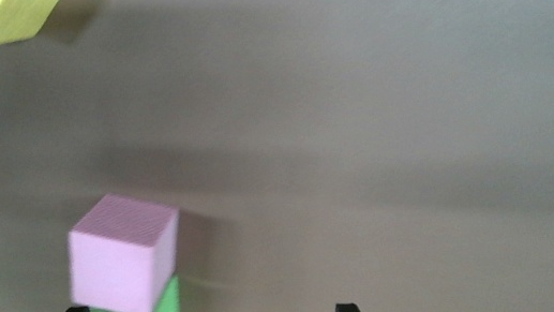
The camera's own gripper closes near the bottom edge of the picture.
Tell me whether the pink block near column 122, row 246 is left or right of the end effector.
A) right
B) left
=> B
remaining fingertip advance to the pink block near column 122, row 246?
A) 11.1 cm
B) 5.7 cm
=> A
